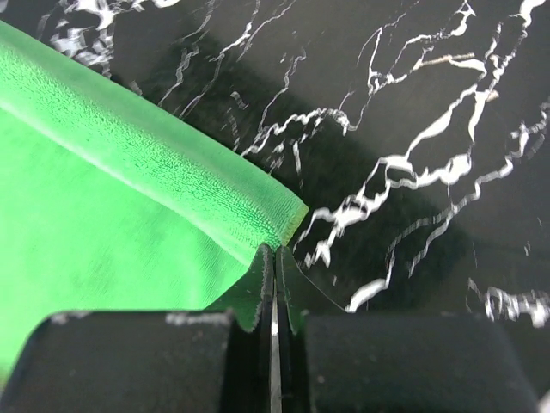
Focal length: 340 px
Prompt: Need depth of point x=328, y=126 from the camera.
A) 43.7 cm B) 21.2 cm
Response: B

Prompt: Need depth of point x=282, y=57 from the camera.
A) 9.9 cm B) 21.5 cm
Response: B

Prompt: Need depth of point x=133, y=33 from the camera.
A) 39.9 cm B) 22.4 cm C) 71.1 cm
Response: B

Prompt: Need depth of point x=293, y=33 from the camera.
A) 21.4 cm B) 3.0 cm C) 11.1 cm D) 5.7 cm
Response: A

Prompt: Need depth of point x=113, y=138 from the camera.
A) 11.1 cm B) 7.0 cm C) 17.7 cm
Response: C

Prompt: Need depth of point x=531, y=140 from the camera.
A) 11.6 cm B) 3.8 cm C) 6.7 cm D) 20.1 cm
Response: D

